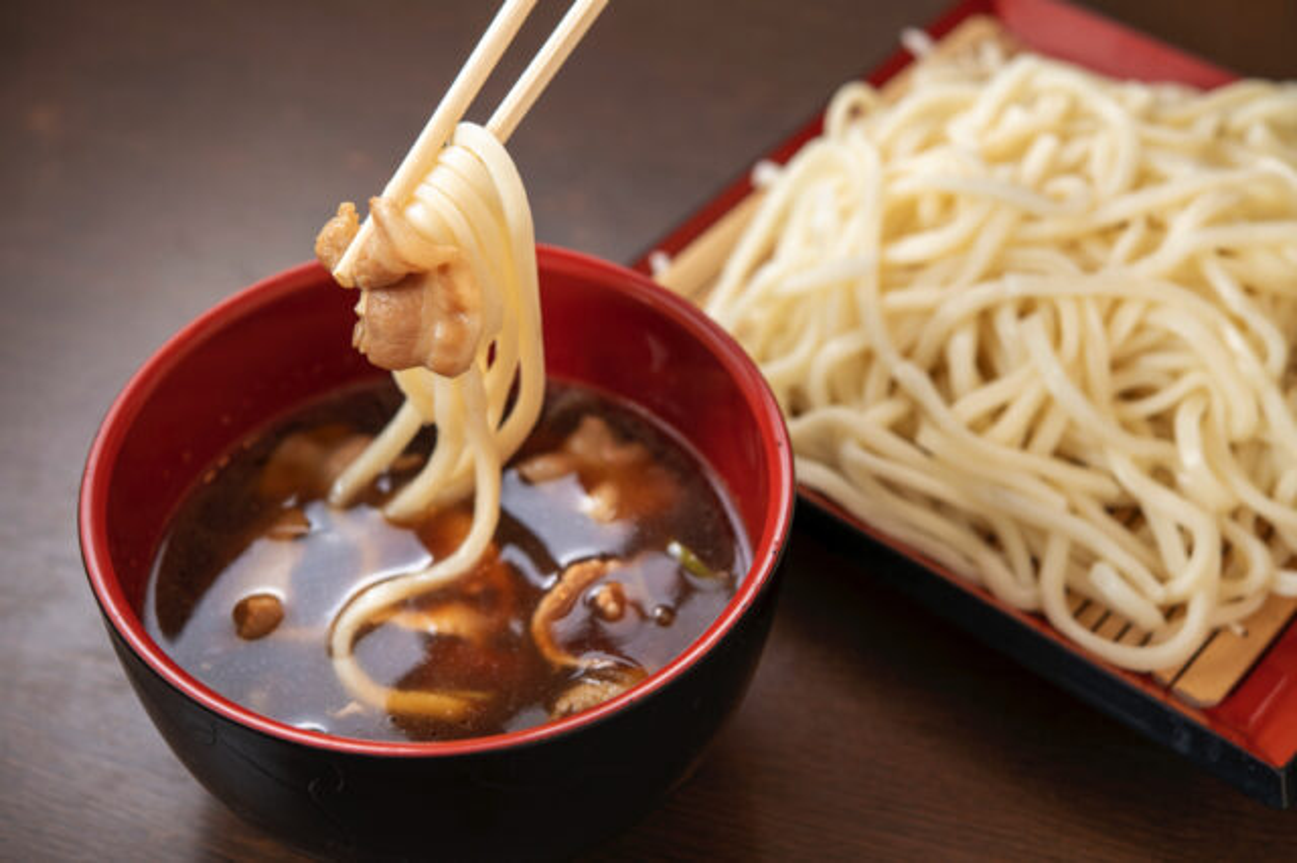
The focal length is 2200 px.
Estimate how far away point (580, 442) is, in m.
0.433
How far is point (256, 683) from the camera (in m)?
0.382
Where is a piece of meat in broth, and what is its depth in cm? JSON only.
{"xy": [406, 292], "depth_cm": 36.8}
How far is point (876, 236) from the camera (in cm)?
49.6
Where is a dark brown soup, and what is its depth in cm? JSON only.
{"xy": [477, 631], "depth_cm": 39.5}
